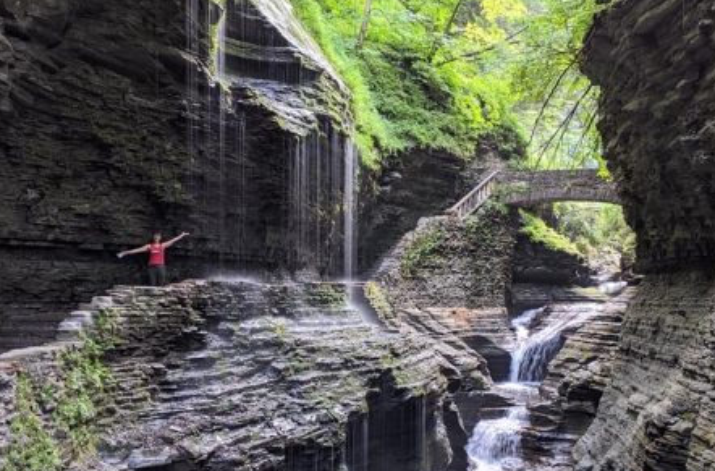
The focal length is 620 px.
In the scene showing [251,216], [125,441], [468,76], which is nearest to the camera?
[125,441]

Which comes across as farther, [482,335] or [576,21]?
[482,335]

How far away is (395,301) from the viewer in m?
20.9

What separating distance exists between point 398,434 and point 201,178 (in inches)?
286

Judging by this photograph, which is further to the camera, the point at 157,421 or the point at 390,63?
the point at 390,63

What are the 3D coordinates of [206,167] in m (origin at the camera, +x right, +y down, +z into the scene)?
(-3.46, -1.51, 14.43)

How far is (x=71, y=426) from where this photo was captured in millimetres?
7826

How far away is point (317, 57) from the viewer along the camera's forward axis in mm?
16429

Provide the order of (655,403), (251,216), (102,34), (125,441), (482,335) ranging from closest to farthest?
(125,441)
(655,403)
(102,34)
(251,216)
(482,335)

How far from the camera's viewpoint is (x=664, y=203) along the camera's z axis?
474 inches

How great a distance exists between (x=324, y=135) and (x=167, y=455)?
9.18 metres

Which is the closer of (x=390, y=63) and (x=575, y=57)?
(x=575, y=57)

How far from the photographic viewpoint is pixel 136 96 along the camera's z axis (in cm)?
1337

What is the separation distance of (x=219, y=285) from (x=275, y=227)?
4.69 metres

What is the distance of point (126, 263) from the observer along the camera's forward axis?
14.2 m

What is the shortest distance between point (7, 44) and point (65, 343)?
588 cm

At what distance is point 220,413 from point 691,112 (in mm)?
8654

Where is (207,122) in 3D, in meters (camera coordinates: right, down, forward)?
(-3.28, -2.43, 13.93)

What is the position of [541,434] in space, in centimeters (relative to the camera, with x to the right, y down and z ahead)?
(489, 532, 1616)

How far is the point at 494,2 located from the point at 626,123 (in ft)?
62.4

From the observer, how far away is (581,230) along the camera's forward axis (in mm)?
33244

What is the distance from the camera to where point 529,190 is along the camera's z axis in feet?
82.8

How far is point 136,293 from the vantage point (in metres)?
9.89
